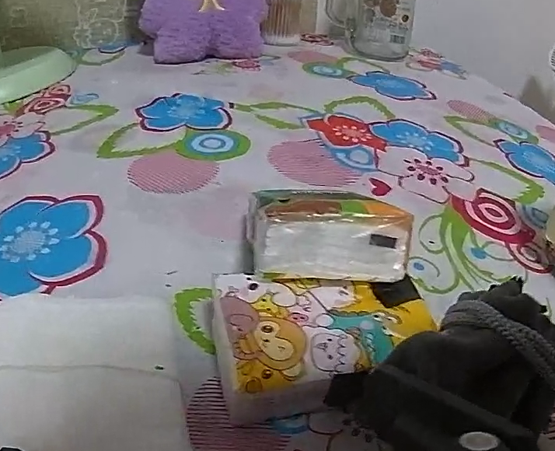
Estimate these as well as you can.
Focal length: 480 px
Tell me the distance from the viewpoint to the spot at pixel column 147, row 396. Use mm. No need to be exact.
Answer: Around 128 mm.
In terms of distance to the camera, which is greater: the spot at pixel column 403, row 15 or the spot at pixel column 364, row 127?
Answer: The spot at pixel column 403, row 15 is farther.
Compute the depth of the spot at pixel column 230, row 78 in camera coordinates. Use mm. No need to be exact.
Answer: It's 436 mm away.
Looking at this photo, would you say the spot at pixel column 211, row 272 is nearer to the camera than the spot at pixel column 513, row 241? Write 1 for yes and 0 for no.
Answer: 1
What's the z-distance of the spot at pixel column 440, row 420 from the camera? Use mm. No need to be exact.
Answer: Roughly 89 mm from the viewpoint.
So how far is the spot at pixel column 440, row 420 from the spot at pixel column 230, row 78? Use mm. No need to be exact.
Answer: About 397 mm, straight-line.
